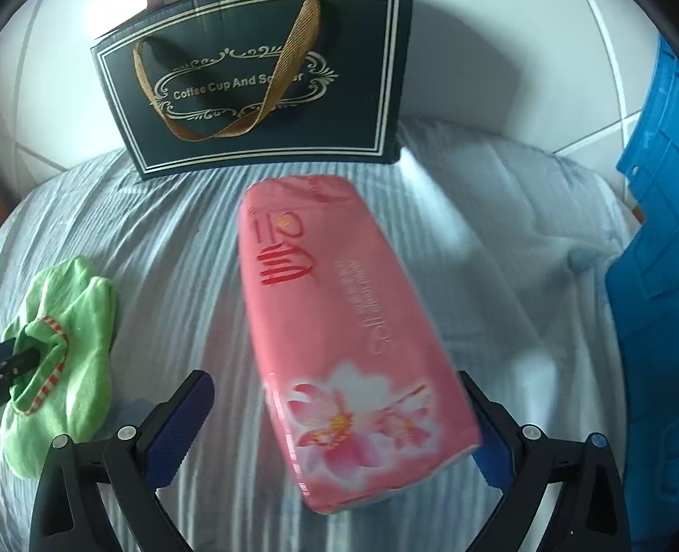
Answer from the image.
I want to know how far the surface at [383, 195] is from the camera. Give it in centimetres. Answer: About 22.7 cm
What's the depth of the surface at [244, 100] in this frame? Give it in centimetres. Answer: About 19.1 cm
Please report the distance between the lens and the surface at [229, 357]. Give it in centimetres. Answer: About 15.0 cm
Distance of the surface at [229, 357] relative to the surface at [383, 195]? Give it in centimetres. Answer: About 17.2 cm
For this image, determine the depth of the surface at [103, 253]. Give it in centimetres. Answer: About 19.2 cm
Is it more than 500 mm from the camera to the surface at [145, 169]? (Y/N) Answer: N
